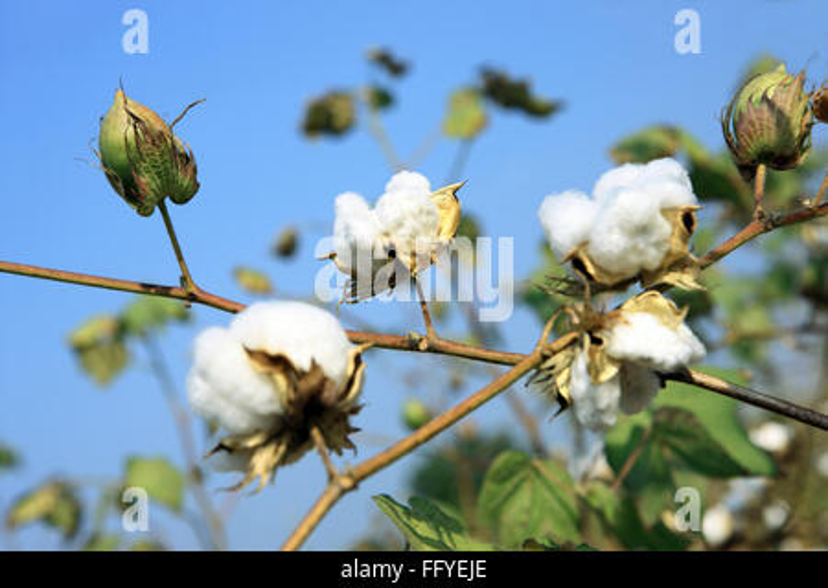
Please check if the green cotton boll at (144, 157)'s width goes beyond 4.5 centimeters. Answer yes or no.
no

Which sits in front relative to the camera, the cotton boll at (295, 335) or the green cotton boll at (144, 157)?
the cotton boll

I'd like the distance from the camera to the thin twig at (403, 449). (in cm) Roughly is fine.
roughly 39 centimeters

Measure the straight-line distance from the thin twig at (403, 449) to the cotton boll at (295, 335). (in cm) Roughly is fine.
roughly 5 centimeters

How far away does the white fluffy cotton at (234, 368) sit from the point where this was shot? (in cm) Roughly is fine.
roughly 41 centimeters

